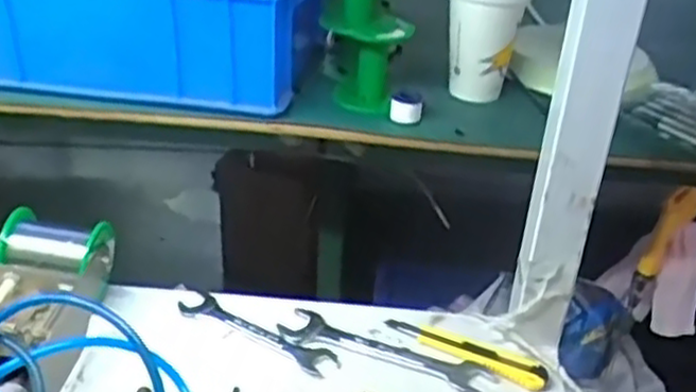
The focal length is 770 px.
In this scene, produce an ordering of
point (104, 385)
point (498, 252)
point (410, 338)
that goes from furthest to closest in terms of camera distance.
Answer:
point (498, 252) → point (410, 338) → point (104, 385)

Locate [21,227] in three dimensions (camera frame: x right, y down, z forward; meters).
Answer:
(-0.266, 0.026, 0.639)

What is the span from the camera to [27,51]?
26.70 inches

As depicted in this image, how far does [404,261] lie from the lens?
116.3cm

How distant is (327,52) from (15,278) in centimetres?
41.3

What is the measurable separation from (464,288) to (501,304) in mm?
199

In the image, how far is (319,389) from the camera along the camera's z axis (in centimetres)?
59.4

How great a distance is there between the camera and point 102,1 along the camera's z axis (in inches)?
25.51

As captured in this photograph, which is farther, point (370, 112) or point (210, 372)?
point (370, 112)

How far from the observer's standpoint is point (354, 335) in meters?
0.65

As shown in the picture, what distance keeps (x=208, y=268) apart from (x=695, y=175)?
49.36 inches

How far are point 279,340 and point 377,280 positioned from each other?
59.0cm

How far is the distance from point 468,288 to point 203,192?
1.01 metres

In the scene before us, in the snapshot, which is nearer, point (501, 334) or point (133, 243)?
point (501, 334)

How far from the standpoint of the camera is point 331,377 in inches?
23.83

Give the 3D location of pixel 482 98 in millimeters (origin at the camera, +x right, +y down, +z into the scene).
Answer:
(131, -95, 749)

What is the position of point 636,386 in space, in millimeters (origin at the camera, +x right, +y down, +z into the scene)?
(387, 255, 1010)

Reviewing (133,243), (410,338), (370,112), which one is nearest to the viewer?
(410,338)

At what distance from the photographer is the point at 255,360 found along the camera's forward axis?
24.02 inches

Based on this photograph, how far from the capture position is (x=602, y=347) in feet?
3.19

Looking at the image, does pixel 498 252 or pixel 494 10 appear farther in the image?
pixel 498 252

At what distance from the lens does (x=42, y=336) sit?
1.705 ft

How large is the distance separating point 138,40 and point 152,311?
0.23 metres
